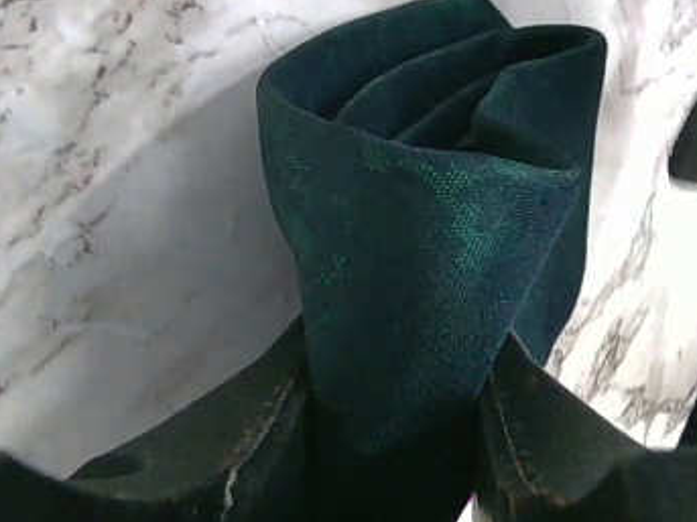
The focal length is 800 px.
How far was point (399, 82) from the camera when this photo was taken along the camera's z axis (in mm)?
154

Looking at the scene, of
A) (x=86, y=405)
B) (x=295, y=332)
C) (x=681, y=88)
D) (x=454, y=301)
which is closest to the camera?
(x=454, y=301)

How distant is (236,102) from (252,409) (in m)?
0.085

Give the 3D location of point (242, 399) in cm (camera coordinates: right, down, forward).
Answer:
(-1.2, 1.7, 9.9)

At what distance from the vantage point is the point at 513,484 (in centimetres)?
6.8

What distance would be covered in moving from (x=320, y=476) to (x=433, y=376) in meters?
0.021

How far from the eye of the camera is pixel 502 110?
4.91 inches

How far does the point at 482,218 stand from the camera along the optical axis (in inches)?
3.53

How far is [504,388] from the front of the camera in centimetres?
9.9

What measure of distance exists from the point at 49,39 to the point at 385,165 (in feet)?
0.257

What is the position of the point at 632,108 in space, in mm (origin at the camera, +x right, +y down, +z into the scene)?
(97, -52, 261)

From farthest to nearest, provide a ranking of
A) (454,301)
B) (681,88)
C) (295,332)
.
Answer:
(681,88) > (295,332) > (454,301)

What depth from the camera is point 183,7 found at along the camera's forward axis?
0.155m

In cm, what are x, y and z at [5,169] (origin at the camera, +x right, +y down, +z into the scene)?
(-5.6, -1.5, 13.7)

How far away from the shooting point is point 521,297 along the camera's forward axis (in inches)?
3.90

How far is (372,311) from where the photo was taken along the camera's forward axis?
0.095m

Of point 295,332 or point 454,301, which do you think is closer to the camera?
point 454,301

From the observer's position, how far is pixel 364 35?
6.39 inches

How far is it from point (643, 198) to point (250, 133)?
0.522ft

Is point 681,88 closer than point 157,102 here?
No

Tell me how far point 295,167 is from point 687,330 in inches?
9.33

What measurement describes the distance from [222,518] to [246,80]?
11.7 cm
